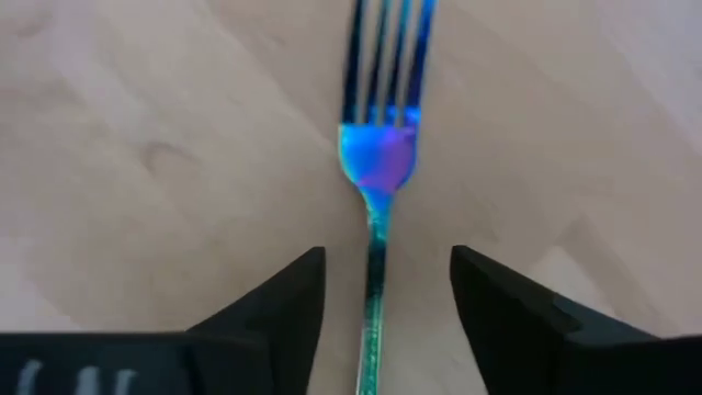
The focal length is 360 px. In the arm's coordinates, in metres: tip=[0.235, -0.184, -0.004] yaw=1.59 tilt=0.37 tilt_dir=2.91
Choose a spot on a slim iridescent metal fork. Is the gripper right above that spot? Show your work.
Slim iridescent metal fork: at (380, 165)
Spot straight below the gripper: (386, 259)
Error right in the picture ≈ -0.002 m
Error up in the picture ≈ 0.029 m
Picture right, in the arm's axes = (cos(yaw), sin(yaw)) = (cos(1.59), sin(1.59)) = (-0.019, 1.000)
Picture up, in the arm's axes = (-sin(yaw), cos(yaw)) = (-1.000, -0.019)
Move = error right × picture right + error up × picture up = -0.002 × (-0.019, 1.000) + 0.029 × (-1.000, -0.019) = (-0.029, -0.003) m
Target = tip + move = (0.235, -0.184) + (-0.029, -0.003) = (0.206, -0.187) m
Distance to move = √((-0.029)² + (-0.003)²) = 0.029 m
Lined up (within 0.02 m)? 0.029 ≥ 0.02, so no
